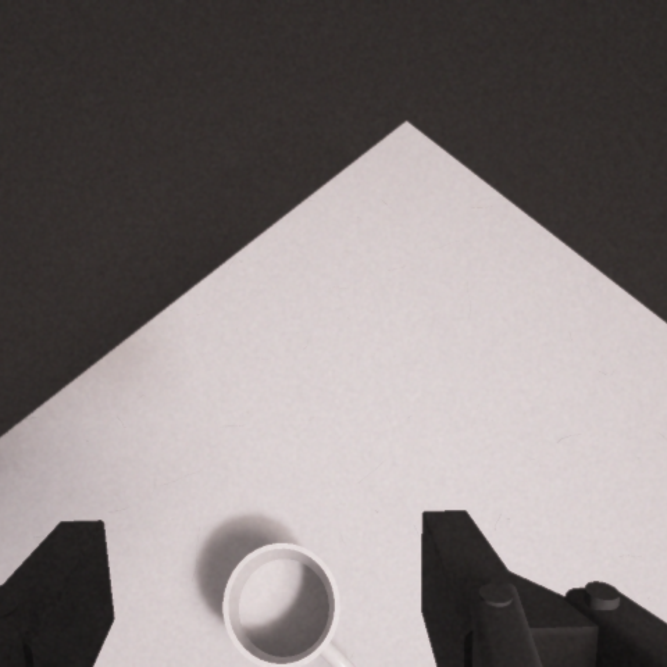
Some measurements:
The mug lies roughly 14 inches from the fingertips.
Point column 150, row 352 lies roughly 17 inches from the fingertips.
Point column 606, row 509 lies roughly 17 inches from the fingertips.
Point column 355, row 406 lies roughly 15 inches from the fingertips.
